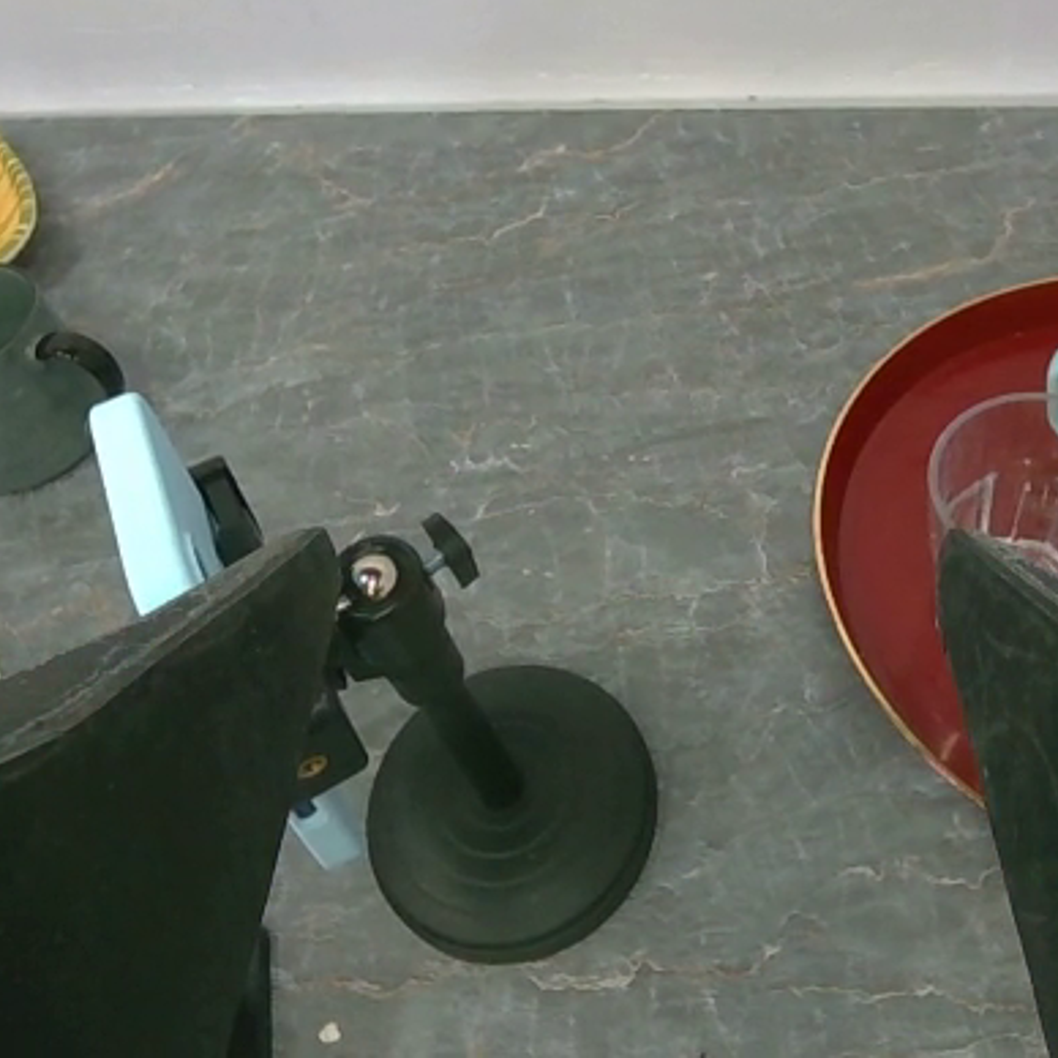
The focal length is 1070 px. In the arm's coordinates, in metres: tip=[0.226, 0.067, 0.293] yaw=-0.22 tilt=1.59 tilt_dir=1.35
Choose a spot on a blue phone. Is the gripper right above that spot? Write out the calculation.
Blue phone: at (148, 527)
Where the gripper would land: (748, 1015)
Gap right in the image ≈ -0.110 m
Gap up in the image ≈ 0.047 m
Image right, in the arm's axes = (cos(yaw), sin(yaw)) = (cos(-0.22), sin(-0.22)) = (0.976, -0.218)
Image up, in the arm's axes = (-sin(yaw), cos(yaw)) = (0.218, 0.976)
Move = gap right × image right + gap up × image up = -0.110 × (0.976, -0.218) + 0.047 × (0.218, 0.976) = (-0.097, 0.070) m
Goal = tip + move = (0.226, 0.067) + (-0.097, 0.070) = (0.129, 0.137) m
Length of the move = √((-0.097)² + 0.070²) = 0.120 m
Lined up (within 0.02 m)? 0.120 ≥ 0.02, so no
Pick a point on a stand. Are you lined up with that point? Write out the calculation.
Stand: at (503, 800)
Where the gripper would land: (748, 1015)
Gap right in the image ≈ -0.085 m
Gap up in the image ≈ 0.070 m
Image right, in the arm's axes = (cos(yaw), sin(yaw)) = (cos(-0.22), sin(-0.22)) = (0.976, -0.218)
Image up, in the arm's axes = (-sin(yaw), cos(yaw)) = (0.218, 0.976)
Move = gap right × image right + gap up × image up = -0.085 × (0.976, -0.218) + 0.070 × (0.218, 0.976) = (-0.068, 0.087) m
Goal = tip + move = (0.226, 0.067) + (-0.068, 0.087) = (0.158, 0.154) m
Length of the move = √((-0.068)² + 0.087²) = 0.110 m
Lined up (within 0.02 m)? 0.110 ≥ 0.02, so no
